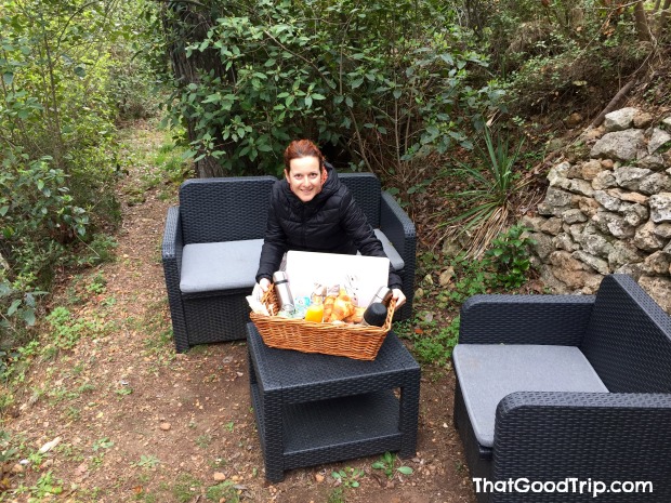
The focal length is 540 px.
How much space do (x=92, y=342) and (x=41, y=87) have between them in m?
2.31

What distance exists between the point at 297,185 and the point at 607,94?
9.58ft

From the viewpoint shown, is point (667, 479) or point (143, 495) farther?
point (143, 495)

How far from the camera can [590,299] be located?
2711 millimetres

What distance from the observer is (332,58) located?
396 centimetres

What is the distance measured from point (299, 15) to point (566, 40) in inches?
93.7

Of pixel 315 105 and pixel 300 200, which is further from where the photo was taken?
pixel 315 105

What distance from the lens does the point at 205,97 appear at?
4.19 metres

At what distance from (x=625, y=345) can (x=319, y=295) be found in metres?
1.39

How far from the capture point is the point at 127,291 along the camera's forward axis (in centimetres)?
436

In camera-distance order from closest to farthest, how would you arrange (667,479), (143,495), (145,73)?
1. (667,479)
2. (143,495)
3. (145,73)

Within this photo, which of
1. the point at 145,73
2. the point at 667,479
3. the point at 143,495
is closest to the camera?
the point at 667,479

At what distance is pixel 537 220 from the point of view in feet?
12.9

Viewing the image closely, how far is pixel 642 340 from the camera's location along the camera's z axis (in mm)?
2270

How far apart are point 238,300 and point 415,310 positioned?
131 centimetres

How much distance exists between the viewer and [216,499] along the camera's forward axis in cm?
262

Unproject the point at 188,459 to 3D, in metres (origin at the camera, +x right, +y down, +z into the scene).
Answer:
(-0.77, 1.09, 2.86)

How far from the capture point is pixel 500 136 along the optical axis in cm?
445

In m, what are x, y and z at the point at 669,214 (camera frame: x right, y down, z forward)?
(1.93, -0.21, 3.14)

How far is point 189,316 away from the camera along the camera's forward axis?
356 centimetres

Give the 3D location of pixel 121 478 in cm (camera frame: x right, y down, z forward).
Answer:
(-108, 115, 274)

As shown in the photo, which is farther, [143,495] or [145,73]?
[145,73]

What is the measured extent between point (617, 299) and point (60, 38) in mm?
4330
